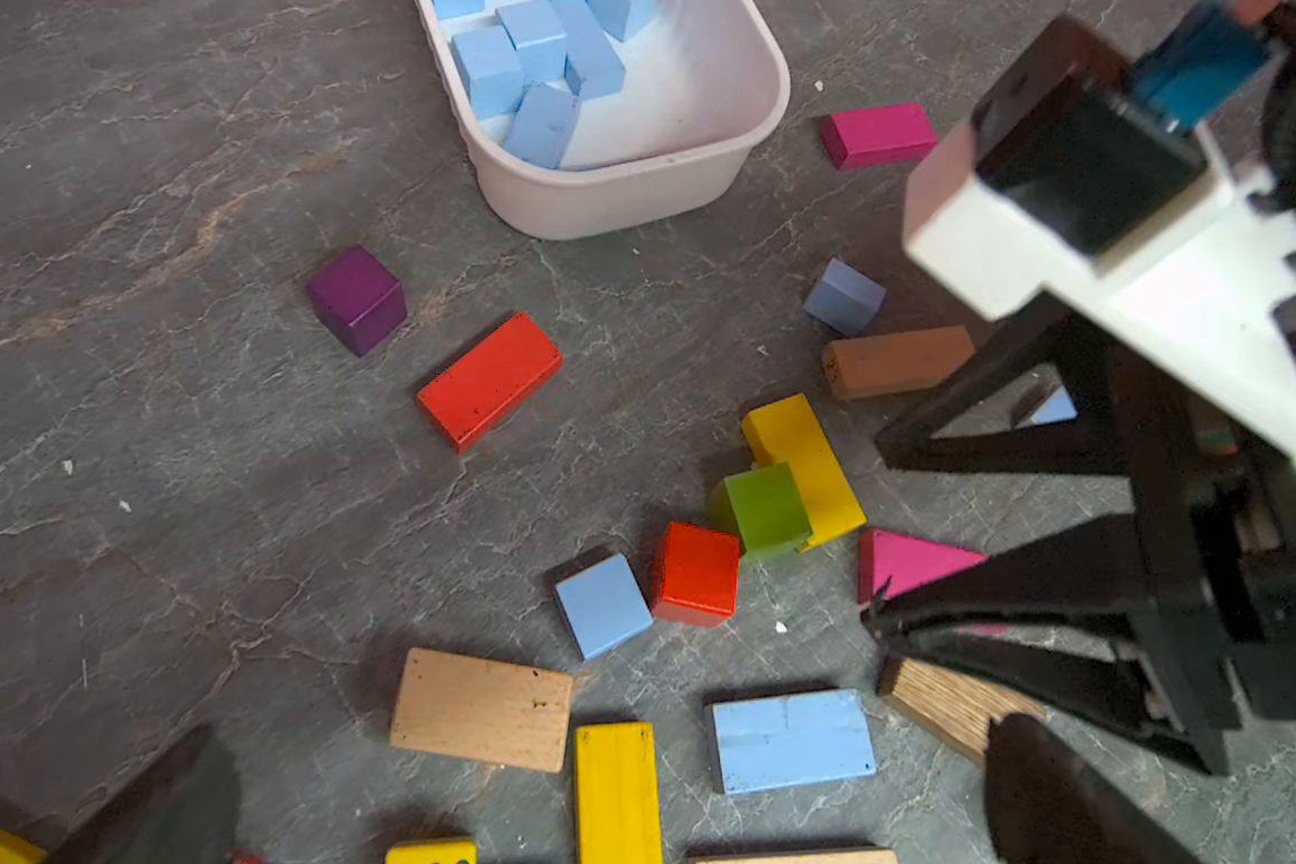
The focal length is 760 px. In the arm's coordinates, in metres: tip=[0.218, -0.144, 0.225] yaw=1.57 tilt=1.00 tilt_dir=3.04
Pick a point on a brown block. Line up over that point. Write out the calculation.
Brown block: at (480, 710)
Going straight down, the gripper lands at: (528, 781)
Offset right in the image ≈ -0.019 m
Offset up in the image ≈ 0.020 m
Image right, in the arm's axes = (cos(yaw), sin(yaw)) = (cos(1.57), sin(1.57)) = (0.001, 1.000)
Image up, in the arm's axes = (-sin(yaw), cos(yaw)) = (-1.000, 0.001)
Move = offset right · image right + offset up · image up = -0.019 · (0.001, 1.000) + 0.020 · (-1.000, 0.001) = (-0.020, -0.019) m
New position = tip + move = (0.218, -0.144) + (-0.020, -0.019) = (0.198, -0.163) m
Length of the move = √((-0.020)² + (-0.019)²) = 0.028 m
Already lined up (within 0.02 m)? 0.028 ≥ 0.02, so no
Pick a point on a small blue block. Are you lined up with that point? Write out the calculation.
Small blue block: at (797, 739)
Going straight down, the gripper lands at: (528, 781)
Offset right in the image ≈ 0.100 m
Offset up in the image ≈ 0.012 m
Image right, in the arm's axes = (cos(yaw), sin(yaw)) = (cos(1.57), sin(1.57)) = (0.001, 1.000)
Image up, in the arm's axes = (-sin(yaw), cos(yaw)) = (-1.000, 0.001)
Move = offset right · image right + offset up · image up = 0.100 · (0.001, 1.000) + 0.012 · (-1.000, 0.001) = (-0.012, 0.100) m
New position = tip + move = (0.218, -0.144) + (-0.012, 0.100) = (0.206, -0.044) m
Length of the move = √((-0.012)² + 0.100²) = 0.101 m
Lined up (within 0.02 m)? 0.101 ≥ 0.02, so no
